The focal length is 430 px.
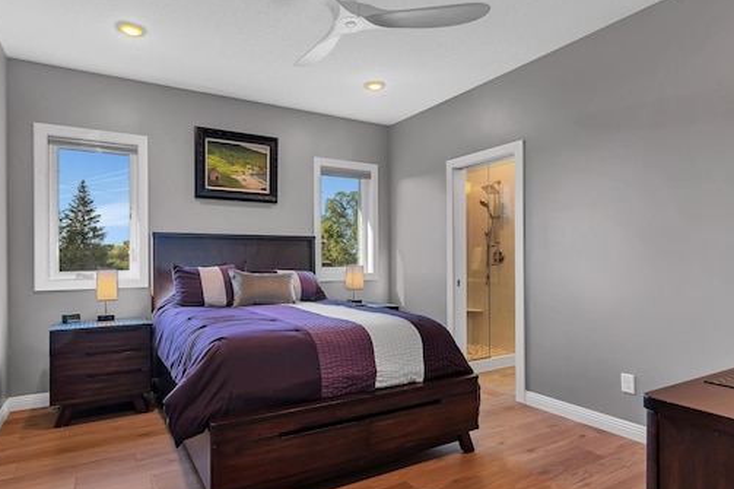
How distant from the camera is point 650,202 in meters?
2.84

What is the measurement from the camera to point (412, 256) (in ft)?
15.6

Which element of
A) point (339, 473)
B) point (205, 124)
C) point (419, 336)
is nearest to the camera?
point (339, 473)

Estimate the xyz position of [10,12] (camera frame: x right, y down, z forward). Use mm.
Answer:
(-2227, -1449, 2570)

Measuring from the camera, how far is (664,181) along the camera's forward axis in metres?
2.77

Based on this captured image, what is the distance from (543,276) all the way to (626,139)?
3.53ft

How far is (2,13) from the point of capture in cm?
258

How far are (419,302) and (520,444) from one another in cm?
205

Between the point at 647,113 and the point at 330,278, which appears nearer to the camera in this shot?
the point at 647,113

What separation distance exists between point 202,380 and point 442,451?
1.53 meters

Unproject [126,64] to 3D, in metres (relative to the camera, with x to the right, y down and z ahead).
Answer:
(-1.91, -1.42, 3.33)

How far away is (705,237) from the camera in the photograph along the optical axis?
259cm

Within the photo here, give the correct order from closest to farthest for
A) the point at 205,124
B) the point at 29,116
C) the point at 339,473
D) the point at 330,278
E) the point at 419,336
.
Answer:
the point at 339,473 < the point at 419,336 < the point at 29,116 < the point at 205,124 < the point at 330,278

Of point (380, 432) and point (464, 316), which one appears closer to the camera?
point (380, 432)

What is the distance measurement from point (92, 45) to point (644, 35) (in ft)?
12.1

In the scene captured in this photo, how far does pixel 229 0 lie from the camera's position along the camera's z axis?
257 centimetres

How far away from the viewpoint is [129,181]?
366 cm

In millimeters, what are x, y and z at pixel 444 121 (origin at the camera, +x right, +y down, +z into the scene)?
(738, -1194, 4383)

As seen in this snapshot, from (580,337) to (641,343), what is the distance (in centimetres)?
39

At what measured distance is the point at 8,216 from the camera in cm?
307

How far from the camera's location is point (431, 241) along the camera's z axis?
452 centimetres

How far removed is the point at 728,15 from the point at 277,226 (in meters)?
3.51
